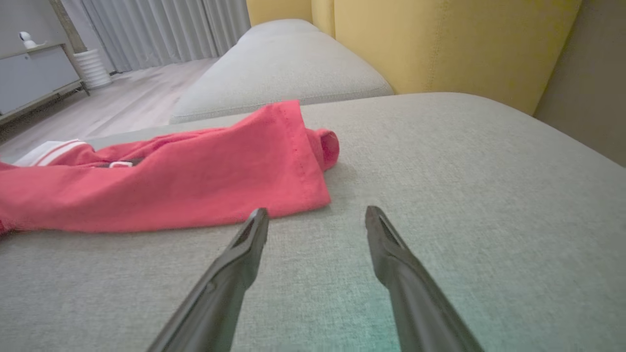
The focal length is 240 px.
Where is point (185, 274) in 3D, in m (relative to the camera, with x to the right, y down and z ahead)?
(-0.082, 0.050, 0.153)

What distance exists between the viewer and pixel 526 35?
427 millimetres

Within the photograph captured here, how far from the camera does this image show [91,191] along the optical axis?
0.547ft

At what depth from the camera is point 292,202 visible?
0.175 m

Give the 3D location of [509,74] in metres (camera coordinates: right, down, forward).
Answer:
(0.396, -0.248, 0.473)

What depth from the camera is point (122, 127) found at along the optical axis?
4.869 ft

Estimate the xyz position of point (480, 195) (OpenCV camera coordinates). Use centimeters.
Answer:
(13.0, -0.1, 18.6)

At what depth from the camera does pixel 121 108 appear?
5.939 feet

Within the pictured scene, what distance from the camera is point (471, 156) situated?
22.7cm

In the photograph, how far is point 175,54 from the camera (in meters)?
3.078

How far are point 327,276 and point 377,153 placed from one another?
0.139 metres

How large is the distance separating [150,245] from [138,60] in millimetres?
4049

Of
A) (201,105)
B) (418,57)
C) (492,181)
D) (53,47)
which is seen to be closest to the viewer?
(492,181)

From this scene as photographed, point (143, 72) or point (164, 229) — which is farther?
point (143, 72)

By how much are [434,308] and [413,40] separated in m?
0.586

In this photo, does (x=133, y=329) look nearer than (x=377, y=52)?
Yes

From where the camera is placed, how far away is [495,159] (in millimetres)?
222

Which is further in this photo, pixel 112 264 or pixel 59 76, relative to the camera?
pixel 59 76

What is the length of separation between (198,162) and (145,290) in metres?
0.089

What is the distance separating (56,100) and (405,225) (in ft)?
11.232

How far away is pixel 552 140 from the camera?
0.826 feet

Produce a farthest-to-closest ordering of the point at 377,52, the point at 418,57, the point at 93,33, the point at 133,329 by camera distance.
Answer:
the point at 93,33
the point at 377,52
the point at 418,57
the point at 133,329

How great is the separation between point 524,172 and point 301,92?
45.0 centimetres
